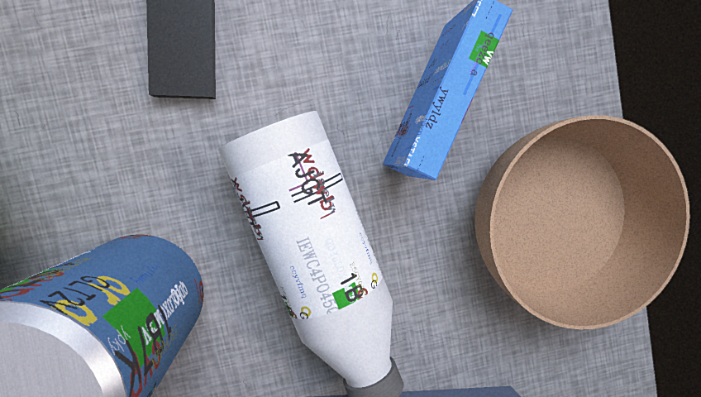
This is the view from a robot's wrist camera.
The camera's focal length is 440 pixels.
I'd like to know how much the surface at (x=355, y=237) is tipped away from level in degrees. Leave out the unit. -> 49
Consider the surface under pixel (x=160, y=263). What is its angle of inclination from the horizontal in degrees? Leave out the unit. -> 90
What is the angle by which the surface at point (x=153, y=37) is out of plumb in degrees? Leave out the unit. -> 90
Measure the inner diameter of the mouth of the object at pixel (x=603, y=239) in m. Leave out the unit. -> 0.11
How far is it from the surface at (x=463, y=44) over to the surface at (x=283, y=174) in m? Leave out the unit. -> 0.10
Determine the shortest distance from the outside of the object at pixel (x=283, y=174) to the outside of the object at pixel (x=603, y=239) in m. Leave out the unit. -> 0.06
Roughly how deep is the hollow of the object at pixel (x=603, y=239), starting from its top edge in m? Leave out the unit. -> 0.04
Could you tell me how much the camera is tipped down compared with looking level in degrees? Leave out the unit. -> 81
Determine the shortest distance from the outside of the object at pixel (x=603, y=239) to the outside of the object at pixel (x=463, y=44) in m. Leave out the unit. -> 0.03
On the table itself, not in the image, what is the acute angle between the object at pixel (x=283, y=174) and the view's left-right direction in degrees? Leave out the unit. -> 68
